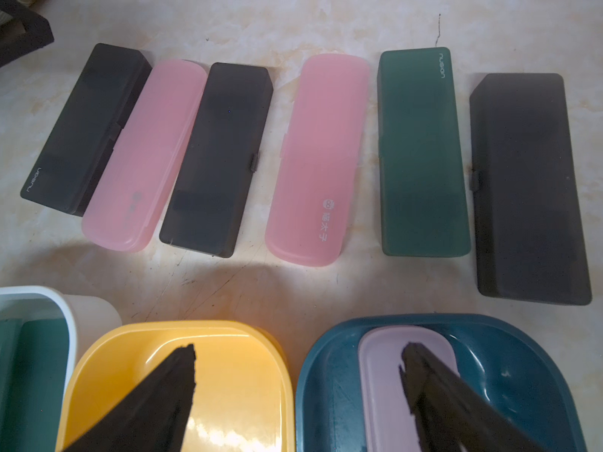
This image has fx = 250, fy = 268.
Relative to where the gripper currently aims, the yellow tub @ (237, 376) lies 5.8 cm left and 13.3 cm down.
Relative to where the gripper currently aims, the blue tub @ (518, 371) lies 15.4 cm right and 8.0 cm down.
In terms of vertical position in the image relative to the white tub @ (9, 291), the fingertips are further down.
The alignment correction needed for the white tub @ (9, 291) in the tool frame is 24.3 cm left and 5.4 cm down.
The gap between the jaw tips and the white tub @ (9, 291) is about 26.8 cm.
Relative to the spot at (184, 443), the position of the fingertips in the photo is higher.
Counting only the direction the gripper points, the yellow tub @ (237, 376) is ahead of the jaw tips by 8.7 cm.
